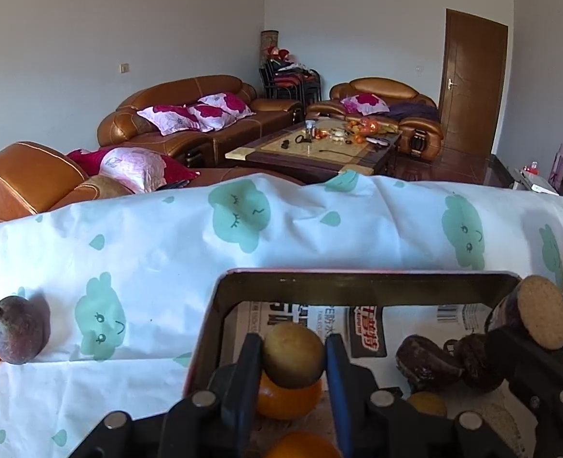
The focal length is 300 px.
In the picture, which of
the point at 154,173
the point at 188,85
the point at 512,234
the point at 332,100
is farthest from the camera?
the point at 332,100

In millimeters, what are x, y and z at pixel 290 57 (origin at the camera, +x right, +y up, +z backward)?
(115, 2626, -3942)

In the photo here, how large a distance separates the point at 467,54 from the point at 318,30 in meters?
2.146

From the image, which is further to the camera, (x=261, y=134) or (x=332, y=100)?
(x=332, y=100)

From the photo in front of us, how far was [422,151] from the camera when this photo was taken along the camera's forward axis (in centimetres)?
290.7

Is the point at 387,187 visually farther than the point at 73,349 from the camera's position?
Yes

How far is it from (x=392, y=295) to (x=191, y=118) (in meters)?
2.413

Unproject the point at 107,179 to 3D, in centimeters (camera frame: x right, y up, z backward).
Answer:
(-65.5, 20.5, -96.7)

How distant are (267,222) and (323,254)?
43mm

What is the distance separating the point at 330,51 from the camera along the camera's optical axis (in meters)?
3.710

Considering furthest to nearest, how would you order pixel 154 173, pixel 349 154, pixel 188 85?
pixel 188 85
pixel 349 154
pixel 154 173

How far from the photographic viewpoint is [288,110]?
3.209 metres

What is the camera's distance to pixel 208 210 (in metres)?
0.200

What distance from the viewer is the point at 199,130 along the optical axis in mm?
2232

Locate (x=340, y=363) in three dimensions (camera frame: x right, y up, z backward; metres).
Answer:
(0.020, -0.046, -0.093)

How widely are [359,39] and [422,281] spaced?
14.485 ft

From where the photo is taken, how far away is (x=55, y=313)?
6.79 inches

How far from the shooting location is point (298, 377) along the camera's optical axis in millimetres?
98

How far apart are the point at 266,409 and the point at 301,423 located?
24 mm

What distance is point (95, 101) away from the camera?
2004mm

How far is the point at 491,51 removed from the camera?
2.776 m

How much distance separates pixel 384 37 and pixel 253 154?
329.6 cm

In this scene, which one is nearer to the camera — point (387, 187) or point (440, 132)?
point (387, 187)
